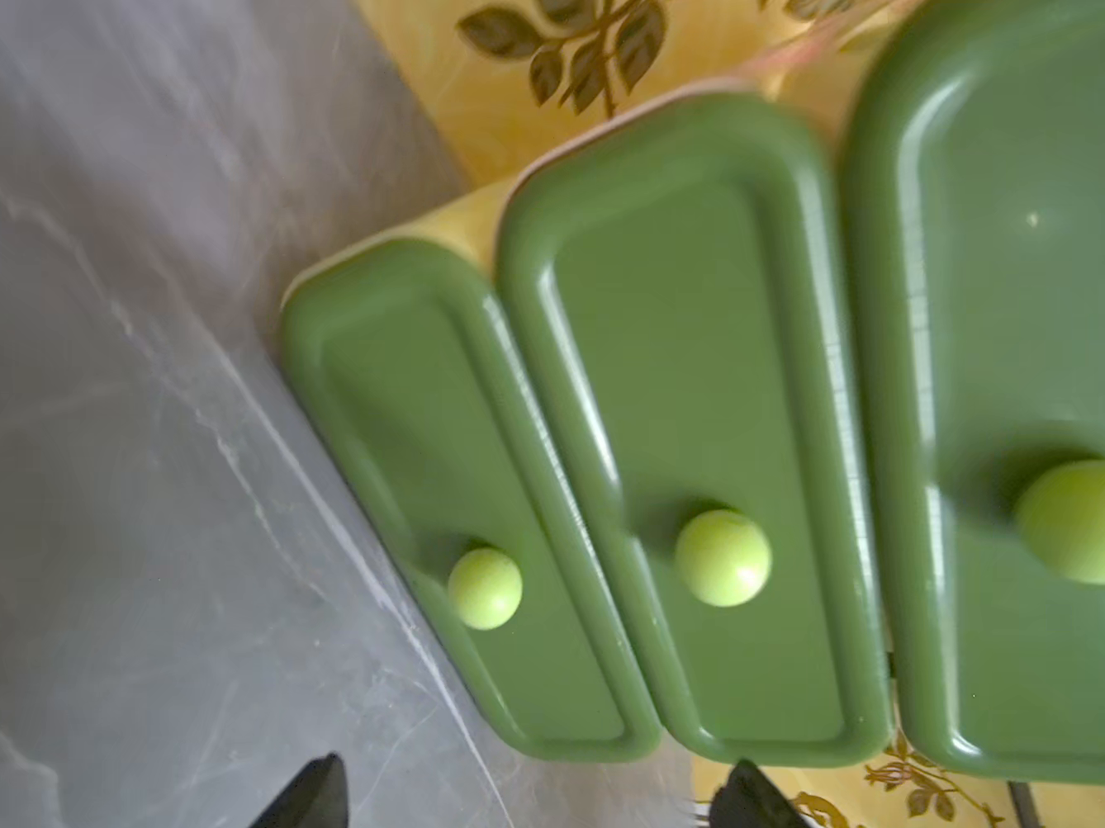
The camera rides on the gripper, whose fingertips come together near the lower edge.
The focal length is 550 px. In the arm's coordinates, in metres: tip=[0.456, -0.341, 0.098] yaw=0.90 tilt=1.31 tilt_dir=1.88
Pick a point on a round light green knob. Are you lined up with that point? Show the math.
Round light green knob: at (1097, 518)
Where the gripper would land if lowered straight down: (195, 785)
Gap right in the image ≈ 0.045 m
Gap up in the image ≈ 0.045 m
Image right, in the arm's axes = (cos(yaw), sin(yaw)) = (cos(0.90), sin(0.90)) = (0.622, 0.783)
Image up, in the arm's axes = (-sin(yaw), cos(yaw)) = (-0.783, 0.622)
Move = gap right × image right + gap up × image up = 0.045 × (0.622, 0.783) + 0.045 × (-0.783, 0.622) = (-0.007, 0.063) m
New position = tip + move = (0.456, -0.341) + (-0.007, 0.063) = (0.449, -0.278) m
Length of the move = √((-0.007)² + 0.063²) = 0.063 m
Lined up (within 0.02 m)? 0.063 ≥ 0.02, so no
